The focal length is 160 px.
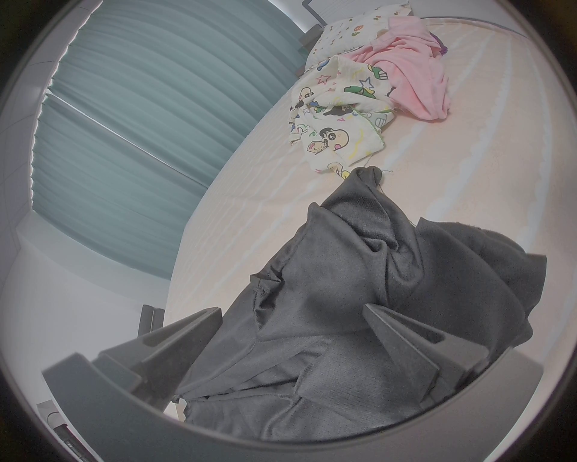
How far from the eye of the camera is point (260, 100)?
1131 mm

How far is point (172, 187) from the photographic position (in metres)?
1.355

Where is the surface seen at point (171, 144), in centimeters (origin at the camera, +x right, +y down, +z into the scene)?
(-106.1, -78.3, 109.5)

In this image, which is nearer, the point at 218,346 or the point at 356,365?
the point at 356,365

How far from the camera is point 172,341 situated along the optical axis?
0.154 ft

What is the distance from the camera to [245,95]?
1.067 metres

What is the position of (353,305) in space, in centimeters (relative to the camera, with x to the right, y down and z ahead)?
(5.3, 6.0, 11.4)

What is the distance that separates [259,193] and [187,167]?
4.625 ft

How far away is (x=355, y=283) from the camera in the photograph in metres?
0.120

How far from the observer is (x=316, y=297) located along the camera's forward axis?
141 mm

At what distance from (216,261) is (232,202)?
19.1 centimetres

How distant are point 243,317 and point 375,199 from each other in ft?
0.715

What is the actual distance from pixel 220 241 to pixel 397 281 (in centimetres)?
40.2

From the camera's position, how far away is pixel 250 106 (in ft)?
3.750

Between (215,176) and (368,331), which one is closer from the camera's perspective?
(368,331)

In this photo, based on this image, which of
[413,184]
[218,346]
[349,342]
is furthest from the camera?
[218,346]

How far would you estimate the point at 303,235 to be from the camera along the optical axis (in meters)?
0.183

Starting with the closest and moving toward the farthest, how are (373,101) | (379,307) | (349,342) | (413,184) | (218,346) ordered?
(379,307), (349,342), (413,184), (373,101), (218,346)

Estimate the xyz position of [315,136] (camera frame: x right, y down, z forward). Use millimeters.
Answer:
(48, -171, 254)

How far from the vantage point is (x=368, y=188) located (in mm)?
127

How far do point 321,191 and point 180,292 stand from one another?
68.6 centimetres

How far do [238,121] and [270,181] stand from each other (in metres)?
1.296

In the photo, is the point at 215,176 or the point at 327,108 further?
the point at 215,176
